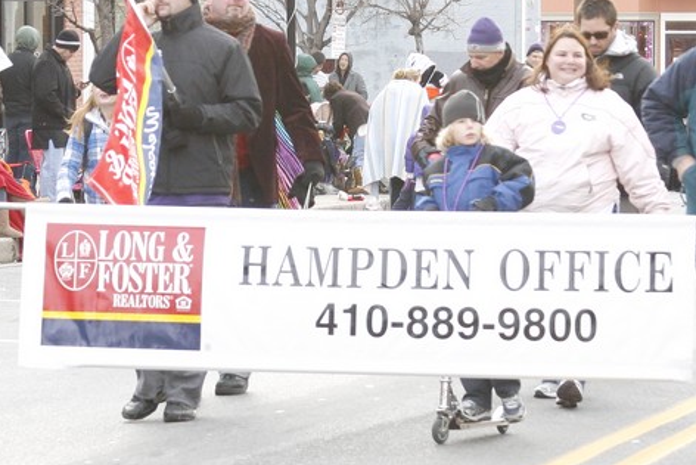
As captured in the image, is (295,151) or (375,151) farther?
(375,151)

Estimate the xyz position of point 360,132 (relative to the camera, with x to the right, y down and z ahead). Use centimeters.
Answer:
(14, -115, 2515)

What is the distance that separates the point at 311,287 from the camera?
8942mm

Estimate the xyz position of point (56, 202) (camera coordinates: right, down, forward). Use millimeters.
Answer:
(-1231, -125, 9281)

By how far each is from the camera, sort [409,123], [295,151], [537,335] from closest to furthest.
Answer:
[537,335] → [295,151] → [409,123]

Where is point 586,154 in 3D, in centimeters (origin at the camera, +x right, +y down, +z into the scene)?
(107, -35, 982)

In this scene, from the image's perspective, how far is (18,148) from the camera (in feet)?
70.9

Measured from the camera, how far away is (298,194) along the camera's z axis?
11.7 meters

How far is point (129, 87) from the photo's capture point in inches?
376

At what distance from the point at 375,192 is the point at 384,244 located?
556 inches

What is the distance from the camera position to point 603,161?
9.89 m

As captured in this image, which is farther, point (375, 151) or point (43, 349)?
point (375, 151)

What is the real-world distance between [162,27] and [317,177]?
1719mm

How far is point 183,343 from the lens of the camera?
29.9 feet

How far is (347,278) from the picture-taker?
8.89 meters

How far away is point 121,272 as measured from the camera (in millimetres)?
9145

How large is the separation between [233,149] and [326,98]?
1554 centimetres

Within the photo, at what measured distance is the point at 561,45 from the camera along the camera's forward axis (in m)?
9.74

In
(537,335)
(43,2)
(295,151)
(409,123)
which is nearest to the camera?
(537,335)

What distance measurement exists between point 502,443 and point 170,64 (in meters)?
2.29

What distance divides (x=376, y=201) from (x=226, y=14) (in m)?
12.5

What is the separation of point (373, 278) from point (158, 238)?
941 mm

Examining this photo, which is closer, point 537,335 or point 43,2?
point 537,335
